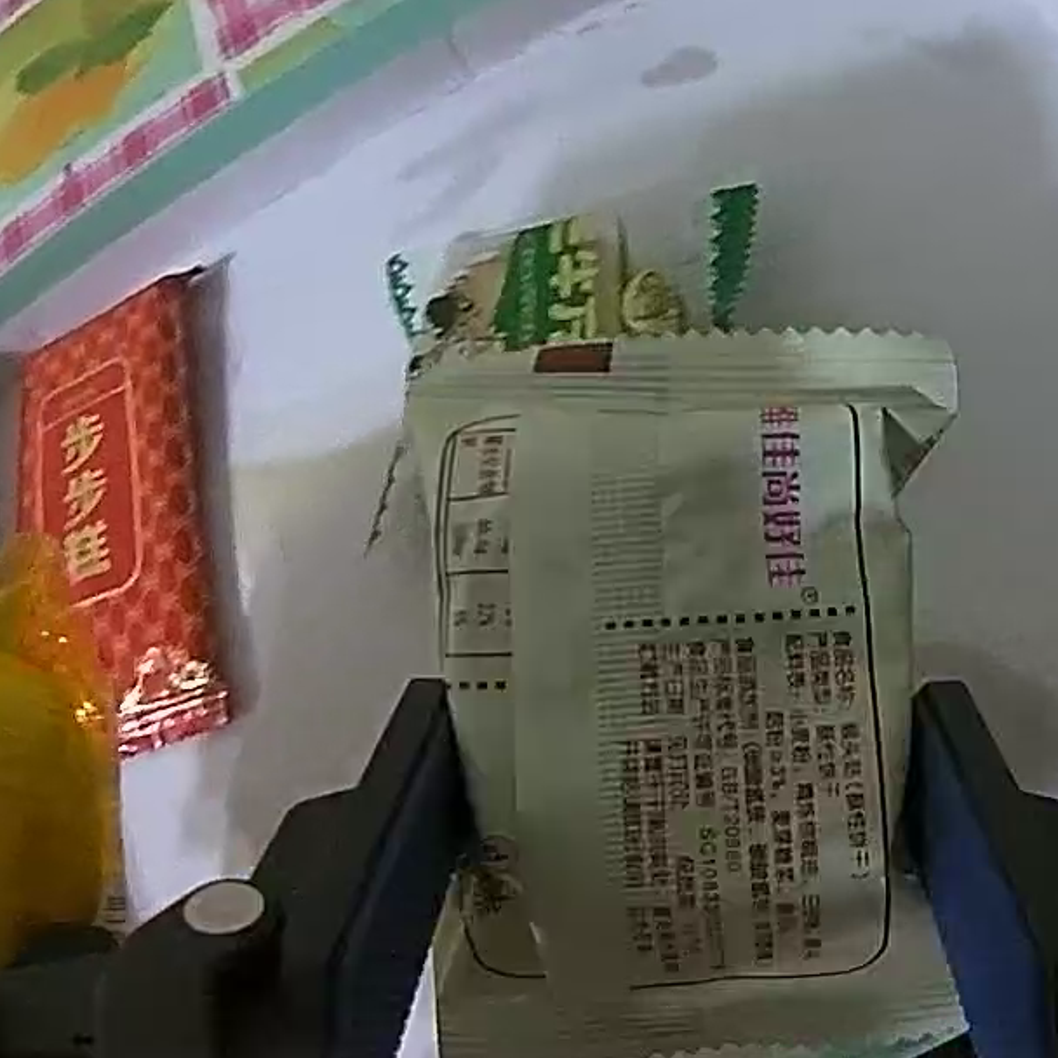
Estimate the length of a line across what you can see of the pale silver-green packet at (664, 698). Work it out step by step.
Actual size ≈ 5.1 cm
Opposite edges: (449, 710), (922, 684)
Size in pixels = sqrt((922 - 449)^2 + (710 - 684)^2) = 474 px
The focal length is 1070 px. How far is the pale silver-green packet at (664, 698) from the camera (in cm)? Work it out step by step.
Depth = focal length * actual size / size in pixels = 1070 * 5.1 / 474 = 11.5 cm
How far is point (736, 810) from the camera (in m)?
0.108
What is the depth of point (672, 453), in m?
0.118
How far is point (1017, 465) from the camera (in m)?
0.180
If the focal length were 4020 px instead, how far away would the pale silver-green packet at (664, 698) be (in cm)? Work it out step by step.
Depth = focal length * actual size / size in pixels = 4020 * 5.1 / 474 = 43.3 cm
